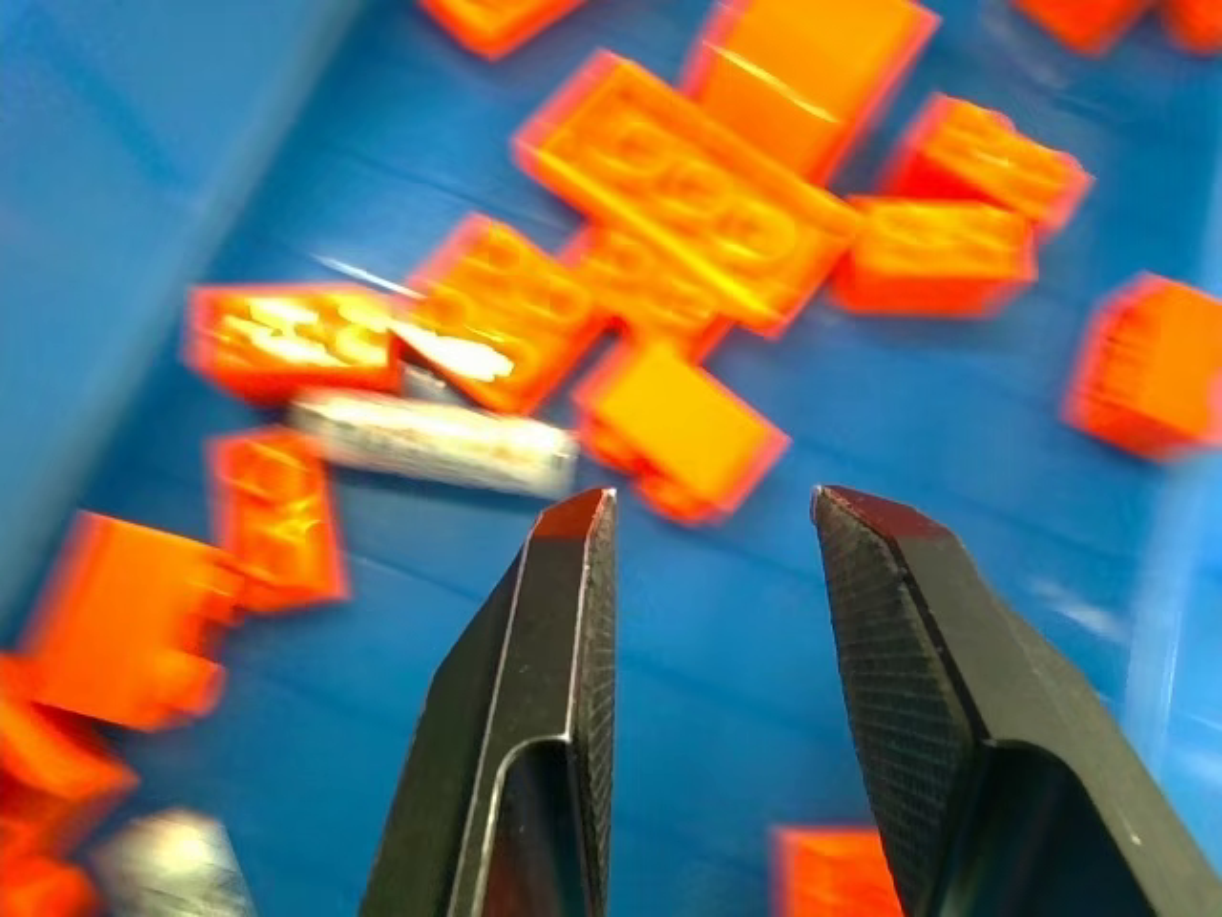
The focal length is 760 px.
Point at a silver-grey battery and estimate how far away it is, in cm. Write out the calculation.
Pixel: (409, 438)
Edge pixels: (291, 420), (576, 463)
Span in the image = sqrt((576 - 291)^2 + (463 - 420)^2) = 288 px
True span: about 5.5 cm
Depth = focal length * true span / span in the image = 760 * 5.5 / 288 = 14.5 cm
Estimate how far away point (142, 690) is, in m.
0.123
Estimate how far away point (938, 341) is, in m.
0.163
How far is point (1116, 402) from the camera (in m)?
0.152
